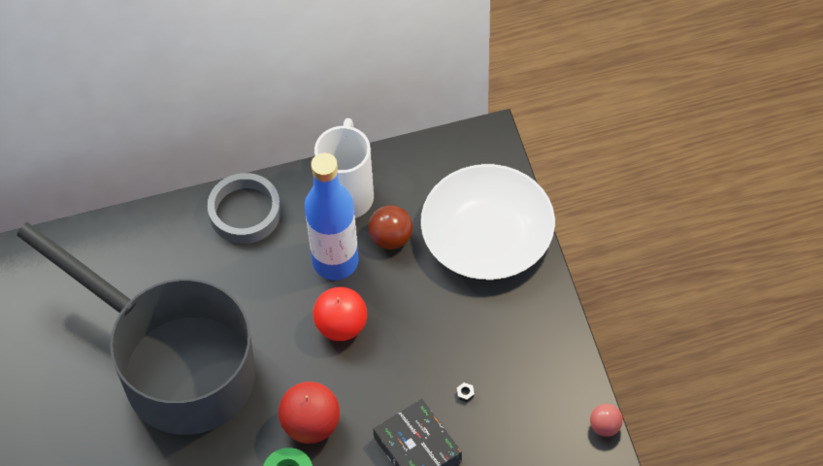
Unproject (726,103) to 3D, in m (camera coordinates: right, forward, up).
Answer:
(0.544, 3.369, 0.224)

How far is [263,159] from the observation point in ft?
9.25

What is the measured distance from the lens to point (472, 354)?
244.8cm

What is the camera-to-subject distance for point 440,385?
242.8 centimetres

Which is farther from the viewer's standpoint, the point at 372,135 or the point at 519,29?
the point at 519,29

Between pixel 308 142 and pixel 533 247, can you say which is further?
pixel 308 142

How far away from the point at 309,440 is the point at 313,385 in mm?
66

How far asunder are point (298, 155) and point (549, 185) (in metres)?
0.61

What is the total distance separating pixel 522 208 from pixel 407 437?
1.200 ft

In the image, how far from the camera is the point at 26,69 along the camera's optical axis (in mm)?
2496

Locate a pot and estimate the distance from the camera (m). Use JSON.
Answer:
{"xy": [171, 346], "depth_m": 2.460}

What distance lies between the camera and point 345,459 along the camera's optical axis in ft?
7.81

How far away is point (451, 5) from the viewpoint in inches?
103.47

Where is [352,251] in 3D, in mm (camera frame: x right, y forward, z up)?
(-74, 2472, -24)

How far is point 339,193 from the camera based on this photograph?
2.37 meters

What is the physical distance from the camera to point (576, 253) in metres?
3.23

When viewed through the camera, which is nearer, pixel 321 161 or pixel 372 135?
pixel 321 161

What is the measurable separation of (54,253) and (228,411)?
0.29 meters
